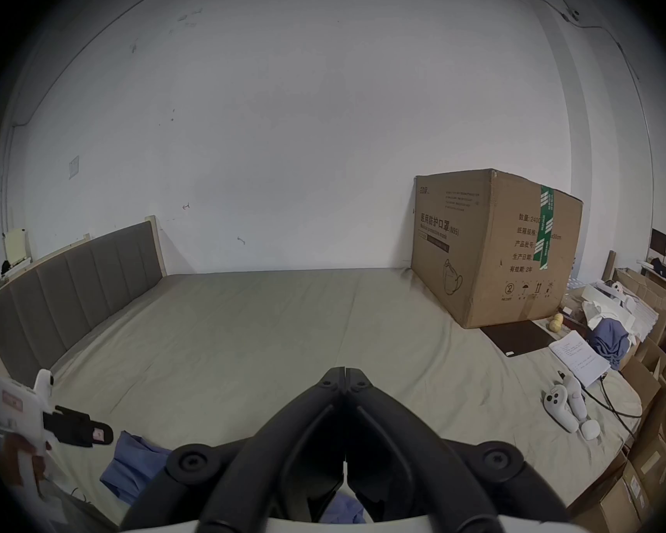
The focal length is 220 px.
Less than 210 cm from the camera: is that where point 330,137 is? Reply YES or NO.
YES.

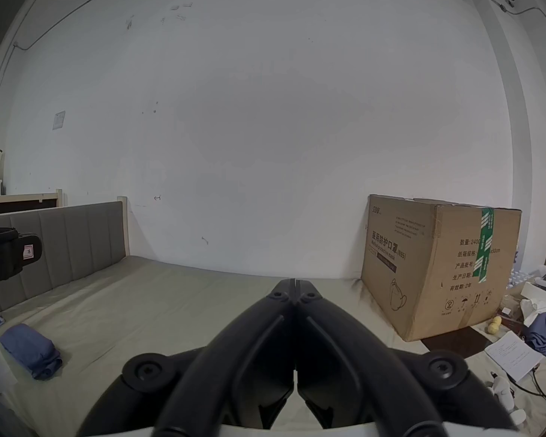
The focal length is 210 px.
Less than 200 cm from the camera: is that where point 240,58 is? Reply YES or NO.
YES.

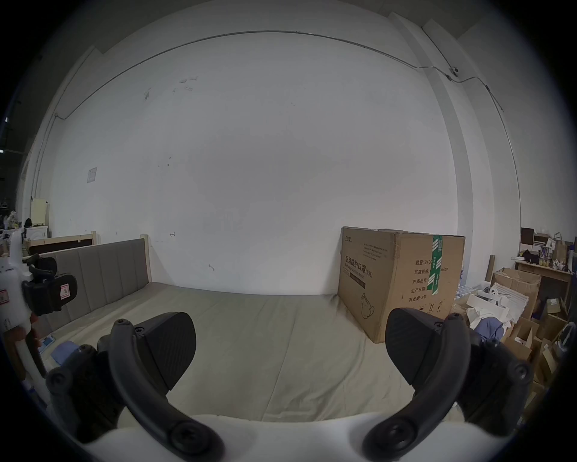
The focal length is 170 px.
Less than 200 cm from the camera: is that where point 348,146 is? Reply YES or NO.
YES.

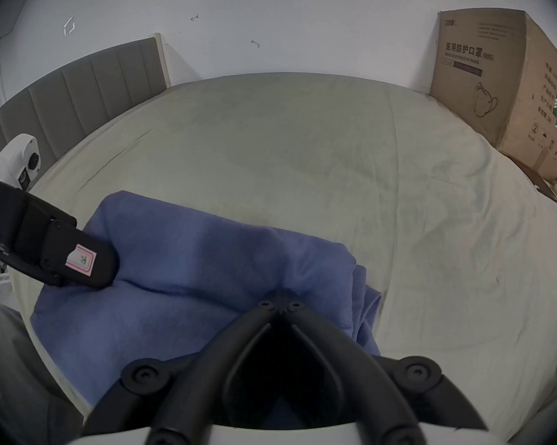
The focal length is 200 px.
Less than 26 cm from the camera: is that where point 275,111 is? Reply YES or NO.
NO.

